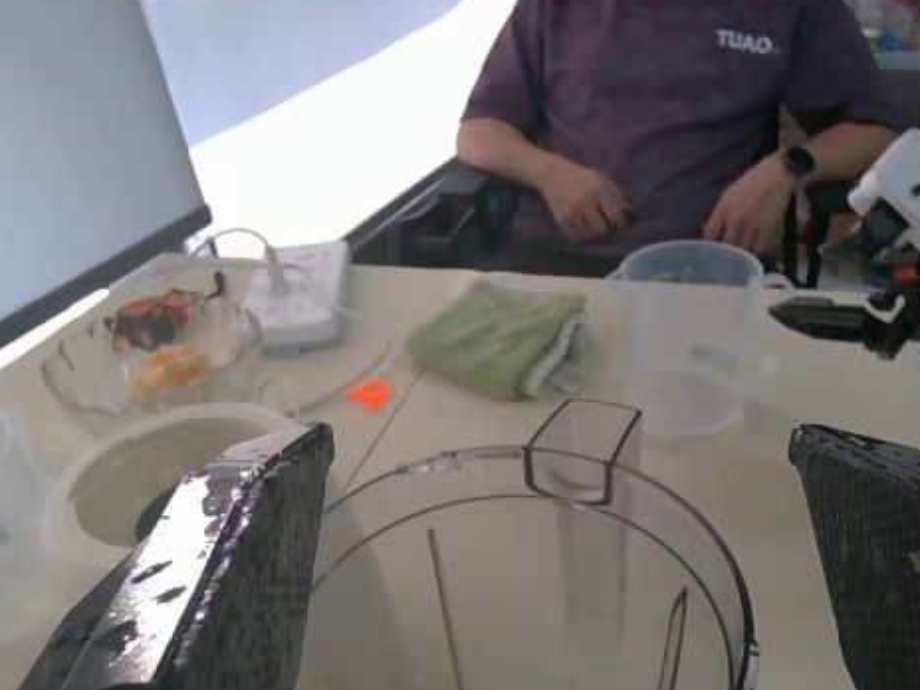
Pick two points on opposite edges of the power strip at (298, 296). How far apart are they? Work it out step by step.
Physical size ~ 9.0 cm
Edges: (246, 296), (345, 296)
Size in the image = 345 - 246 = 99 px
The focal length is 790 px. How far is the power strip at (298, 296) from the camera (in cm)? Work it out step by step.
Distance = focal length * physical size / size in the image = 790 * 9.0 / 99 = 71.8 cm
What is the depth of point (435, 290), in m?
0.773
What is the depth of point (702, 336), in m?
0.511
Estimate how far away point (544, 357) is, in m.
0.612
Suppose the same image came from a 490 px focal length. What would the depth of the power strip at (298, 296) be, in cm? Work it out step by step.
Distance = focal length * physical size / size in the image = 490 * 9.0 / 99 = 44.5 cm
